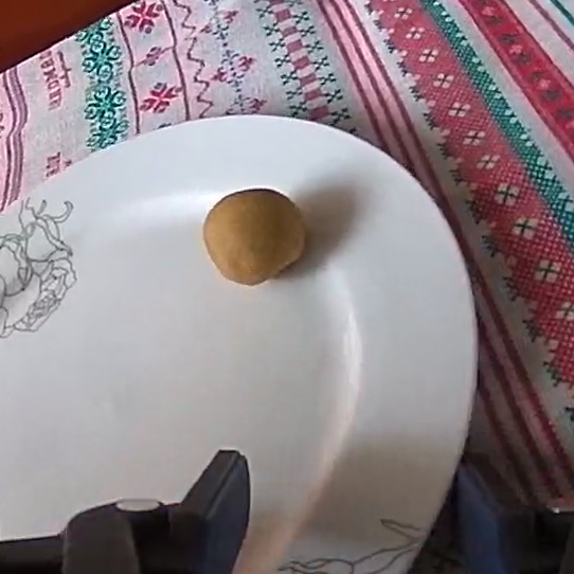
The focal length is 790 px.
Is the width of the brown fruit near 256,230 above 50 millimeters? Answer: no
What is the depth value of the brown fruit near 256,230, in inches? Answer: 8.1 inches
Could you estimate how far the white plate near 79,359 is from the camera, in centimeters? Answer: 22.6 centimeters
